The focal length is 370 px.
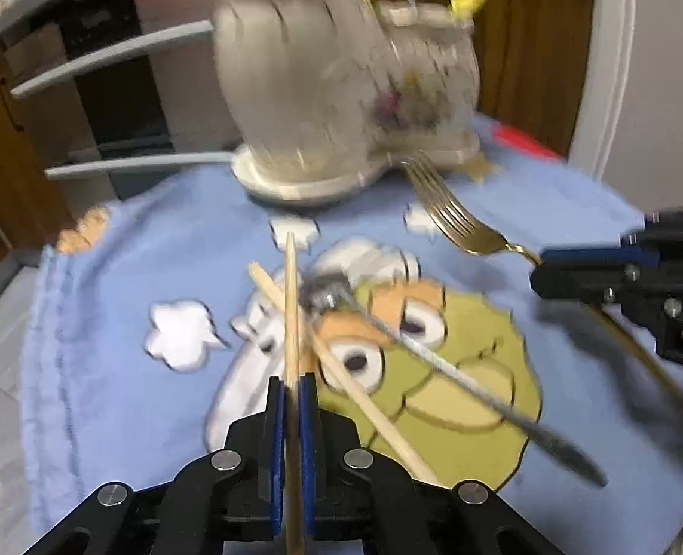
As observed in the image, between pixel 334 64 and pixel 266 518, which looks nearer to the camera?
pixel 266 518

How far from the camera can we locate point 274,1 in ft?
0.443

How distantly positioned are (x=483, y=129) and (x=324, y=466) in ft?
1.109

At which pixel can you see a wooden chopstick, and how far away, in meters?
[291,310], 0.153 meters

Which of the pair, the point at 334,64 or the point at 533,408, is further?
the point at 334,64

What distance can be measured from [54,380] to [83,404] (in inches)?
0.94

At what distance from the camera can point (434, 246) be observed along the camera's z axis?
204 mm

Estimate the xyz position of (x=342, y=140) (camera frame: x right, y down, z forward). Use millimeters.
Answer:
(2, -76, 194)

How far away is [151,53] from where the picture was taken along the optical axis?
43.9cm

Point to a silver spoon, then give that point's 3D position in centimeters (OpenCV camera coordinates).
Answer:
[463, 379], at (5.2, 4.1, 14.3)

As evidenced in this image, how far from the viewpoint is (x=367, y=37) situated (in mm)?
161

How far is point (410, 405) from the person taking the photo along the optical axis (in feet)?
0.447

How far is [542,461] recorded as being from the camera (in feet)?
0.375

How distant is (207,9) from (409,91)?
39.6 cm

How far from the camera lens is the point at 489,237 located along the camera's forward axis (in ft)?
0.535

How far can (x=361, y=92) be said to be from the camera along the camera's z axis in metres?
0.177

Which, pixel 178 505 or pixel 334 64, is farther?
pixel 334 64

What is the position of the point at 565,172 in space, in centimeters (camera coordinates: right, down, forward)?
(20.0, -9.3, 27.4)

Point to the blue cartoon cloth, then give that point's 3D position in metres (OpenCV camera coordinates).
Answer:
[115,382], at (-0.100, 0.046, 0.136)

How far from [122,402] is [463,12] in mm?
300
